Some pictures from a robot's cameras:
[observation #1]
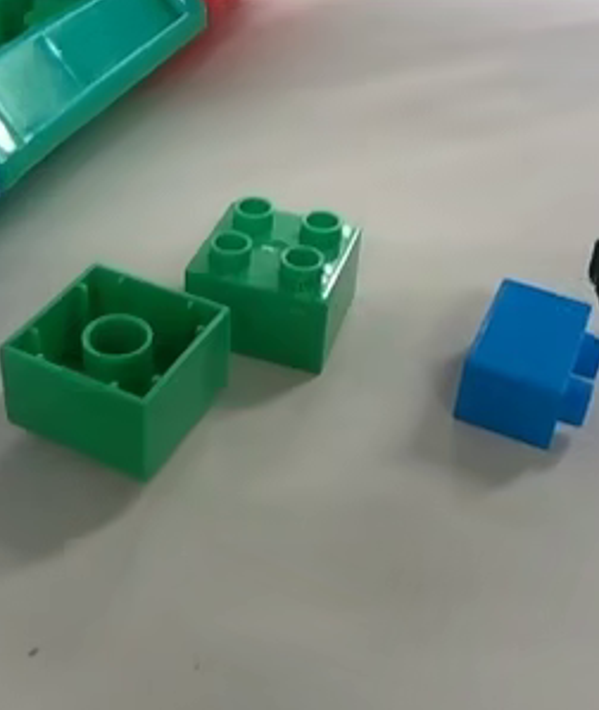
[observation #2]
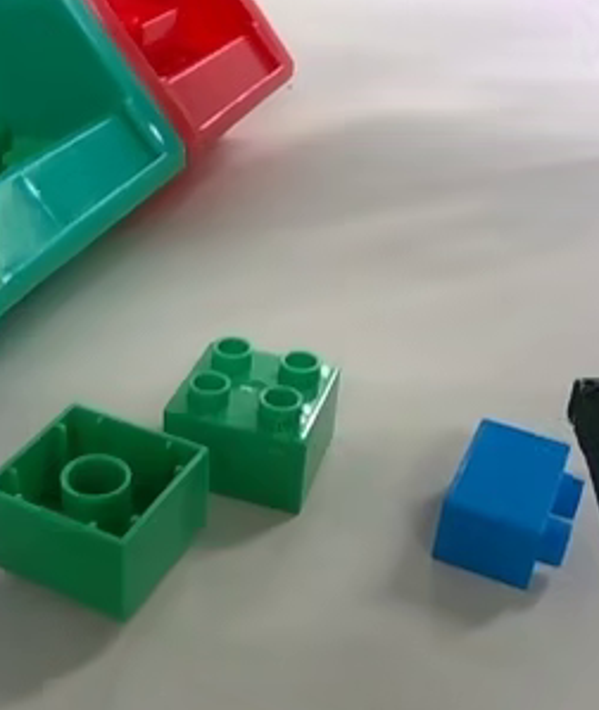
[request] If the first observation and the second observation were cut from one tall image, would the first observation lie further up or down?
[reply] down
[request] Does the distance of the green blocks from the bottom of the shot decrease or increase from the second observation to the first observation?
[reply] increase
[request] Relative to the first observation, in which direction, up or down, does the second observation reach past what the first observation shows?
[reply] up
